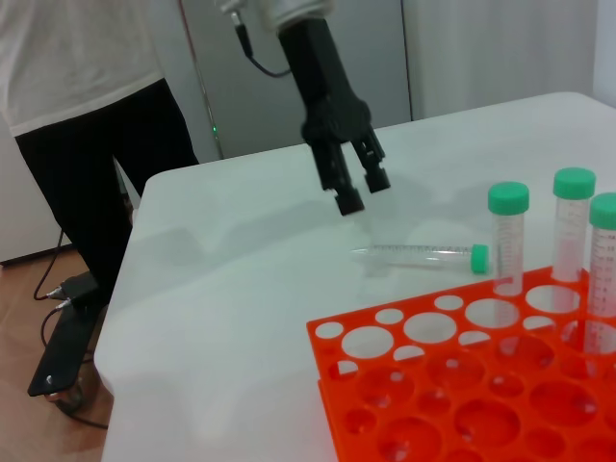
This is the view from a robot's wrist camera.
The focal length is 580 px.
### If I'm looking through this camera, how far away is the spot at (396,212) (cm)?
60.6

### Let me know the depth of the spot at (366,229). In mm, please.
581

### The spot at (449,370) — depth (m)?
0.315

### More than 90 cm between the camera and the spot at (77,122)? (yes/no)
yes

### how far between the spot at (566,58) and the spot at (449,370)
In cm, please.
79.9

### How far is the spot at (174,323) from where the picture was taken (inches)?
19.0

